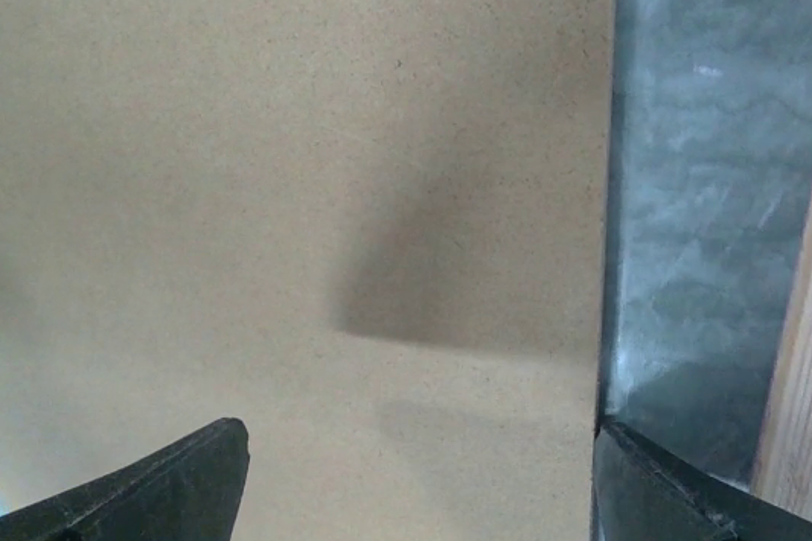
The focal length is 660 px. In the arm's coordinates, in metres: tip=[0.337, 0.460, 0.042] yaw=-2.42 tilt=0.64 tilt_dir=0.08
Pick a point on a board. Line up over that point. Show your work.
Board: pixel (291, 217)
Going straight down, the gripper lands at: (465, 390)
Gap right in the picture ≈ -0.048 m
Gap up in the picture ≈ 0.038 m
Picture right, in the arm's axes = (cos(yaw), sin(yaw)) = (cos(-2.42), sin(-2.42)) = (-0.751, -0.661)
Picture up, in the arm's axes = (-sin(yaw), cos(yaw)) = (0.661, -0.751)
Move = gap right · picture right + gap up · picture up = -0.048 · (-0.751, -0.661) + 0.038 · (0.661, -0.751) = (0.061, 0.003) m
Goal = tip + move = (0.337, 0.460) + (0.061, 0.003) = (0.398, 0.463) m
Length of the move = √(0.061² + 0.003²) = 0.061 m
Lined up already (within 0.02 m)? 0.061 ≥ 0.02, so no
